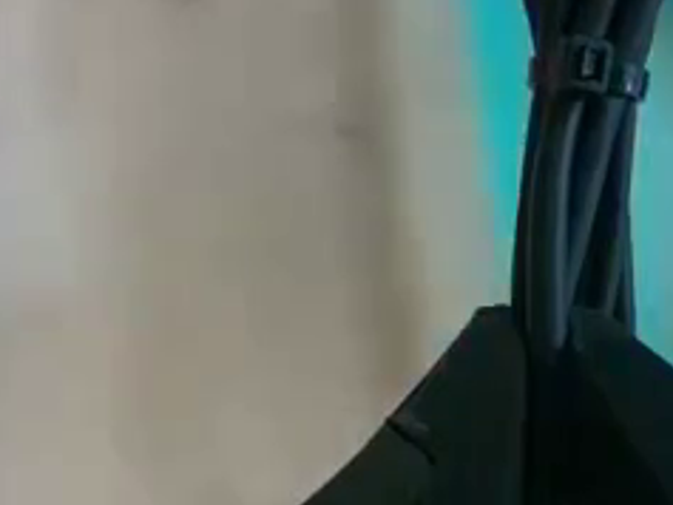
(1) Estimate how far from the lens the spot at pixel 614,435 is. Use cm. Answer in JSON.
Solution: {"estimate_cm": 7.6}
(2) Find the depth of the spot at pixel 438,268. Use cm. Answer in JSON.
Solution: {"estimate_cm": 22.4}
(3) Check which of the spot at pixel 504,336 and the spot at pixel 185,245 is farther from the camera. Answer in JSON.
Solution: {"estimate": "spot at pixel 185,245"}
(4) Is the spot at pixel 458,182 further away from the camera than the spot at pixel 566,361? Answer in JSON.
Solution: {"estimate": true}
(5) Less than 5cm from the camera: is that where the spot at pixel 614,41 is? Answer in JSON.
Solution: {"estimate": false}
